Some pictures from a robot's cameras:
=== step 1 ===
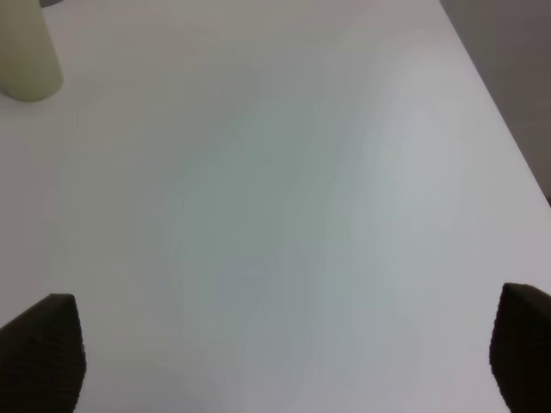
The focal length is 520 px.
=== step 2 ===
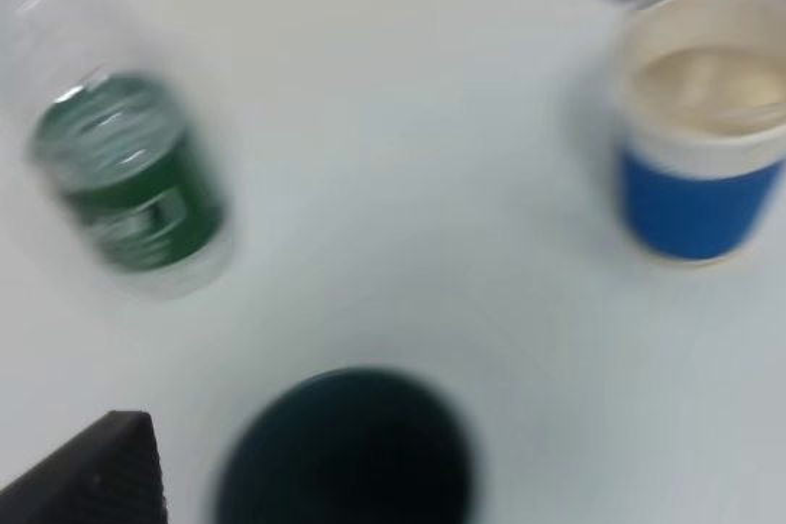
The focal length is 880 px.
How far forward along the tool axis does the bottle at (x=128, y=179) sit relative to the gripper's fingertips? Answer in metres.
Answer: 0.226
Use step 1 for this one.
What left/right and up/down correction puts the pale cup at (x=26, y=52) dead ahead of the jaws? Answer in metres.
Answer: left 0.212; up 0.020
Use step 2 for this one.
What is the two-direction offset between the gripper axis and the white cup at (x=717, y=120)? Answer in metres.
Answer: right 0.093; up 0.000
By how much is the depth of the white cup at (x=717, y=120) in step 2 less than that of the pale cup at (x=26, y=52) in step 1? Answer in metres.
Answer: 0.153
